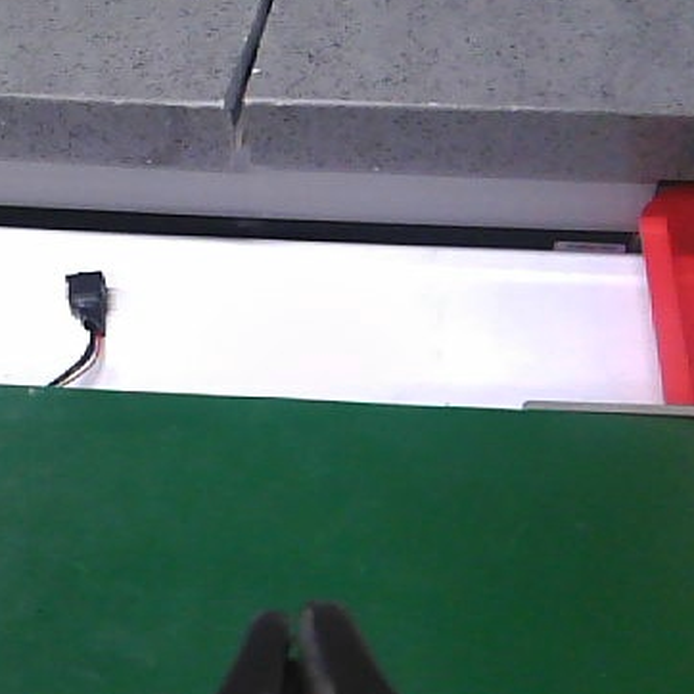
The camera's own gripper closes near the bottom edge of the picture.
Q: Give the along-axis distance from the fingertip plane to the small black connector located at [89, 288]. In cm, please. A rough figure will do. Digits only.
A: 41
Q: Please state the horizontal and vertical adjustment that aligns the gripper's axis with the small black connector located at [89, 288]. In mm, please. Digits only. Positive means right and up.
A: (-118, -41)
